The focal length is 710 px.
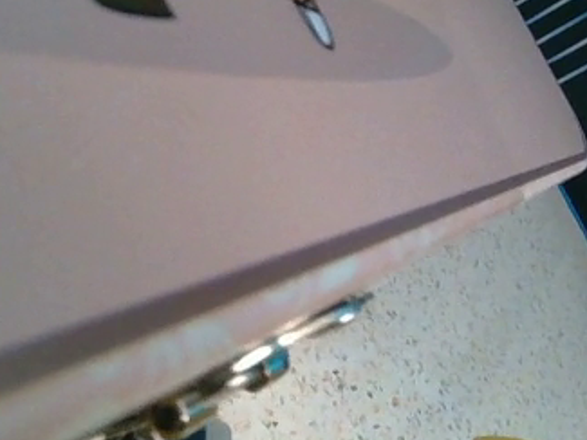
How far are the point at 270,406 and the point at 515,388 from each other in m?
0.16

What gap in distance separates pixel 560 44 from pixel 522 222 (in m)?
0.23

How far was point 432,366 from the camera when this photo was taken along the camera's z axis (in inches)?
9.48

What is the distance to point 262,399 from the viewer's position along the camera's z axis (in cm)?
16.5

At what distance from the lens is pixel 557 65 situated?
57.4 centimetres

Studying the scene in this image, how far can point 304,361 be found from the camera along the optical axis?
18.5cm

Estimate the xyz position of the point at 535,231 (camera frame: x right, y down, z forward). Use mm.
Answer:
(145, 7, 422)

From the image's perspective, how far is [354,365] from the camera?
0.20 metres

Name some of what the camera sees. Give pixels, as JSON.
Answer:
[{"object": "clasp", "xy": [264, 363]}]

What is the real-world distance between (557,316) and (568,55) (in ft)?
0.90

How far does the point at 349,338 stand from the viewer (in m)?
0.21

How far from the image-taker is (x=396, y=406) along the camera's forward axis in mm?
210

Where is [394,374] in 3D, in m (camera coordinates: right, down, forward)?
(0.031, 0.048, 0.218)

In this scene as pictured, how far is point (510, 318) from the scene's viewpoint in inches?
12.65
